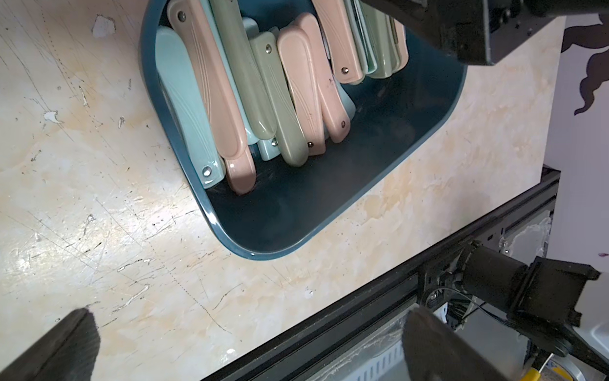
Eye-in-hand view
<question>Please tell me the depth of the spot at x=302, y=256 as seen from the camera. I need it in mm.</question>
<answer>315 mm</answer>
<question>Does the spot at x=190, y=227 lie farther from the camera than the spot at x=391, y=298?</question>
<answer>no</answer>
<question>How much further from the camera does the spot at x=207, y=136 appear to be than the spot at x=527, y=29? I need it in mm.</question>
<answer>31 mm</answer>
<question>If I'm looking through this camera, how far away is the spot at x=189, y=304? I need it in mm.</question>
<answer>248 mm</answer>
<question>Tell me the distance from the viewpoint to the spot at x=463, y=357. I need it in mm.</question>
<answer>83 mm</answer>
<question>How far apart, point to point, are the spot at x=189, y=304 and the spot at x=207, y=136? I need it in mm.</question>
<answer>128 mm</answer>
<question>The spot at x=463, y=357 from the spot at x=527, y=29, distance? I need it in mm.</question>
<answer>142 mm</answer>
